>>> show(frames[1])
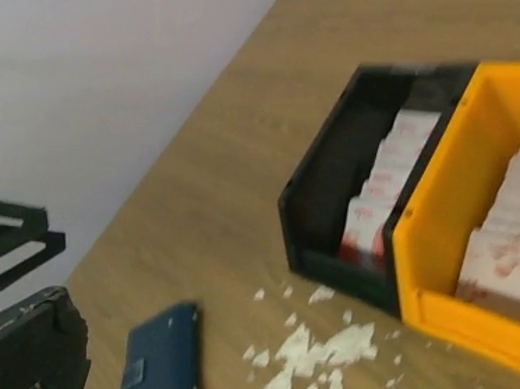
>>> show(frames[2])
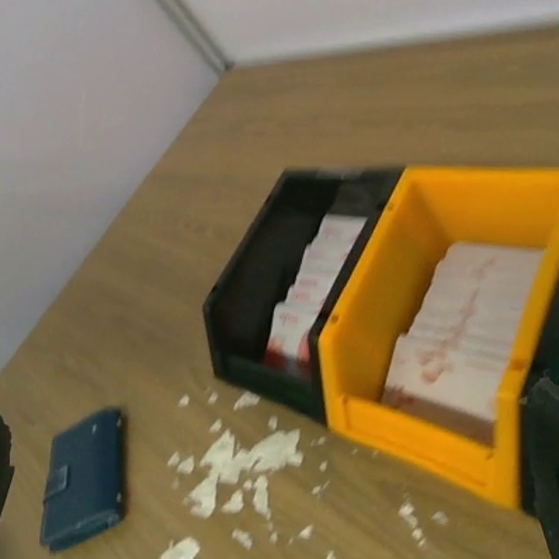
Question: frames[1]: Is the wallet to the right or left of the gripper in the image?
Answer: left

